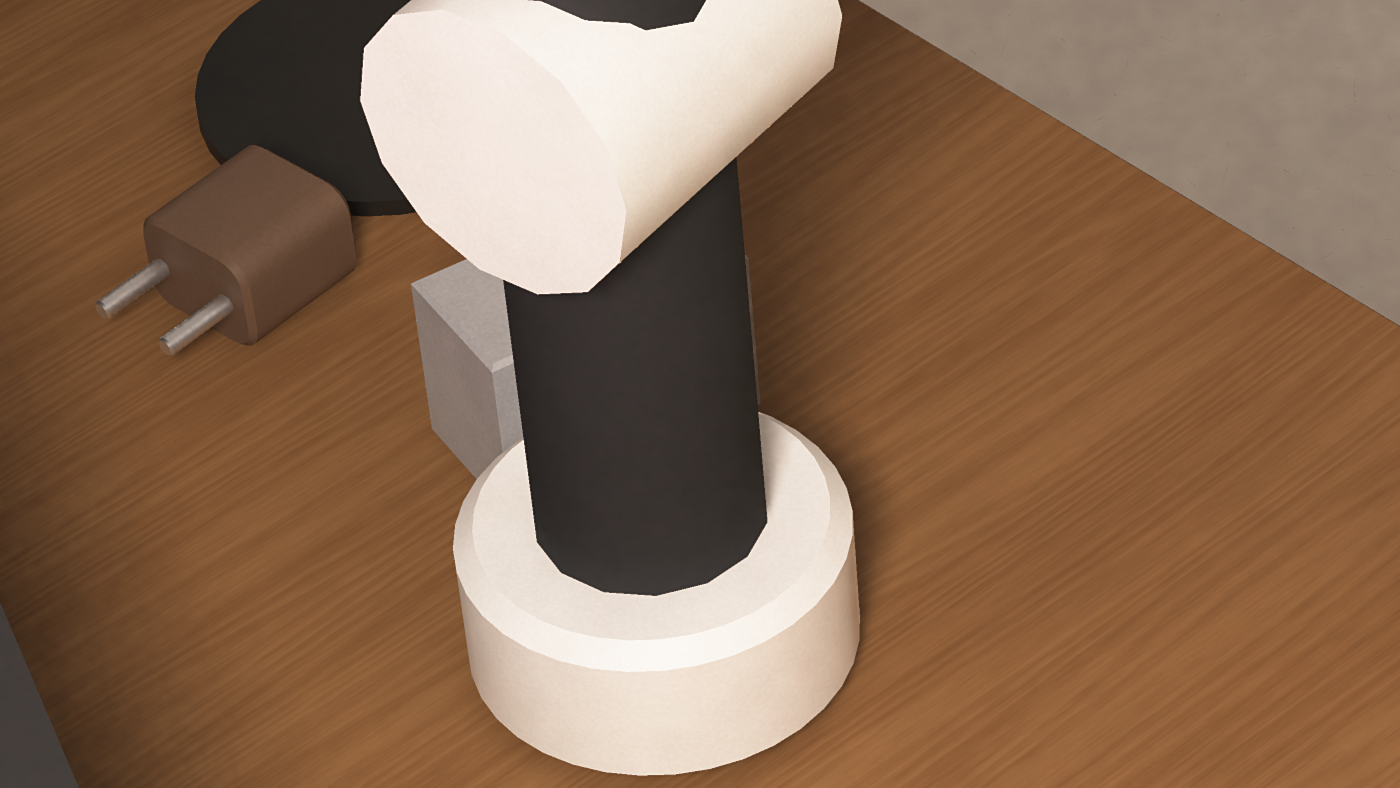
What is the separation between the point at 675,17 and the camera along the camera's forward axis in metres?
0.811

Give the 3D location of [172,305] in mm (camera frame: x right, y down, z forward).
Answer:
(-110, -18, 1016)

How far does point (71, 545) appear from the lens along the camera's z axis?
965 mm

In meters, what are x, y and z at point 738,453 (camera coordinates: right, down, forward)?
(0.007, 0.011, 0.881)

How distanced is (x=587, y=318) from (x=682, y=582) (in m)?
0.066

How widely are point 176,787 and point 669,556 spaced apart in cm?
10.6

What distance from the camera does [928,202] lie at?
1026mm

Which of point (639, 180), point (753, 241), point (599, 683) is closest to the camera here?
point (639, 180)

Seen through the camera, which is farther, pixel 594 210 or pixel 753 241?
pixel 753 241

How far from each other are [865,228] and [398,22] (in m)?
0.225

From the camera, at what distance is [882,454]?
968mm

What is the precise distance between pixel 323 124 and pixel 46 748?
322 mm

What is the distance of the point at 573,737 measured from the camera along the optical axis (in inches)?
35.39

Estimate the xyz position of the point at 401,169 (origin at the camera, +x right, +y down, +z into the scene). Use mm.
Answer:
(-51, -39, 838)

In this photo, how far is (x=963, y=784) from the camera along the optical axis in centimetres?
89.9

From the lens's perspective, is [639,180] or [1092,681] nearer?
[639,180]

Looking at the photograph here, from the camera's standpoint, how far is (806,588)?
0.892m

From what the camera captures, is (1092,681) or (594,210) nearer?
(594,210)

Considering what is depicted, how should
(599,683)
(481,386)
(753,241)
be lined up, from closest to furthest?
(599,683) < (481,386) < (753,241)

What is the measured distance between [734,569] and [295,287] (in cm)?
15.0

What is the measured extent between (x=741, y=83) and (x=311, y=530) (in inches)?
7.15

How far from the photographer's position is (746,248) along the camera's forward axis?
1018mm

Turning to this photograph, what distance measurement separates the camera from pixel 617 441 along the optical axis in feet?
2.845
